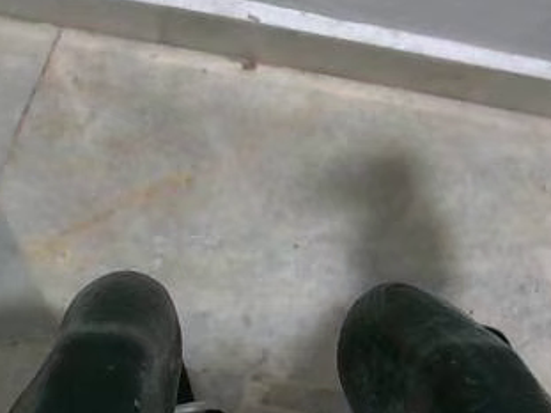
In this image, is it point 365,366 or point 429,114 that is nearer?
point 365,366

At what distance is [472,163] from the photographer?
2.384ft

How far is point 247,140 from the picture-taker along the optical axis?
682 mm

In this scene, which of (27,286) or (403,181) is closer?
(27,286)

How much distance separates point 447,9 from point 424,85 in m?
0.13

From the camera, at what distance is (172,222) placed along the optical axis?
657 millimetres

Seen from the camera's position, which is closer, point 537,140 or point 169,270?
point 169,270

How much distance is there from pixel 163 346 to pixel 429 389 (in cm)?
2.9

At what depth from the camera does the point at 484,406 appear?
68mm

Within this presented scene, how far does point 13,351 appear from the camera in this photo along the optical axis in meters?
0.61

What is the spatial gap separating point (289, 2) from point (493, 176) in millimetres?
277

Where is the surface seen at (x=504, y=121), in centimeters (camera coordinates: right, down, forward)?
(22.3, -8.3, 74.0)

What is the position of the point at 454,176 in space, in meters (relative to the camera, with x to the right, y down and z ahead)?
(0.171, -0.028, 0.721)

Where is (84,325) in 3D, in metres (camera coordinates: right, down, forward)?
(-0.020, 0.013, 0.075)

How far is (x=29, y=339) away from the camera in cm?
61.6

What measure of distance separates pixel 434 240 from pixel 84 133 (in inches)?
13.57

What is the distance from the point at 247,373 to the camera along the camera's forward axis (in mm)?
650

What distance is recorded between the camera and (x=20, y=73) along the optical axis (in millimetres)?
649

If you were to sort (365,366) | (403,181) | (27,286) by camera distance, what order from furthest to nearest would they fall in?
(403,181) > (27,286) > (365,366)

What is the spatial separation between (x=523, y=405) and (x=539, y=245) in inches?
27.65

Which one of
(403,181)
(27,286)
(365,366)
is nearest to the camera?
(365,366)

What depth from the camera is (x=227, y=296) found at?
65.7cm

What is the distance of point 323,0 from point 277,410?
354 mm
